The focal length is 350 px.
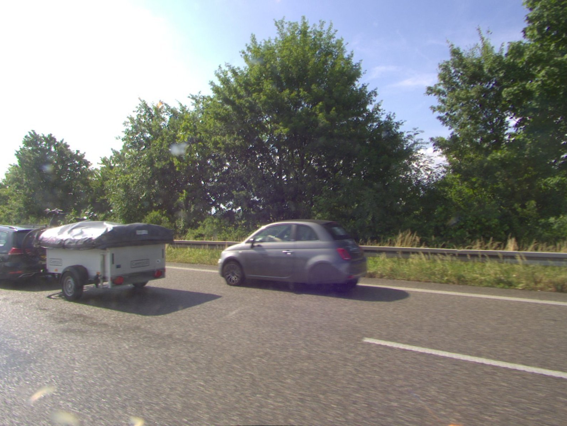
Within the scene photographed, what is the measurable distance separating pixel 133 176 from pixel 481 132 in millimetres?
19308

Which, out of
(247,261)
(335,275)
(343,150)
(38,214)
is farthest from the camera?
(38,214)

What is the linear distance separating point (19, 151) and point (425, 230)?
31.0 metres

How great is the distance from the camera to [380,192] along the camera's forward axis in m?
13.5

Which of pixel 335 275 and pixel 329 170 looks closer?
pixel 335 275

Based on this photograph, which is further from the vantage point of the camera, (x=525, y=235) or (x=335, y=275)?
(x=525, y=235)

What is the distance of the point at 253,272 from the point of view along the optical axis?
7.94 meters

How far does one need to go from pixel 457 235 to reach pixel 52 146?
1209 inches

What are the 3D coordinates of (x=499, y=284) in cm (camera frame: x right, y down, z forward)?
(492, 158, 823)

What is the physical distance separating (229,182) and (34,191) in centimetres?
1924

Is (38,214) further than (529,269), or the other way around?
(38,214)

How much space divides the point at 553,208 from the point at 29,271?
14.6 m

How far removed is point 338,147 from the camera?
14593mm

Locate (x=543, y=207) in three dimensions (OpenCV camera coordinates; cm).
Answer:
(835, -17, 1175)

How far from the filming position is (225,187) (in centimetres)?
1793

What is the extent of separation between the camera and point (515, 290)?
795 centimetres

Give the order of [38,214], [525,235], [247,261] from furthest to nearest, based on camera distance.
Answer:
[38,214] > [525,235] > [247,261]

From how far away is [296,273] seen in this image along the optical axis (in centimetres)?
728

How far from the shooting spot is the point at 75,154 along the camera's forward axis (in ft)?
92.7

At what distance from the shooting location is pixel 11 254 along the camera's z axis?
24.6 feet

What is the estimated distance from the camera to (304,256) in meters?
7.15

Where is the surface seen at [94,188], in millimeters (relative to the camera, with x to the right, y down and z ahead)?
(-15267, -1925, 27223)

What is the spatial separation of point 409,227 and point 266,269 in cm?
686
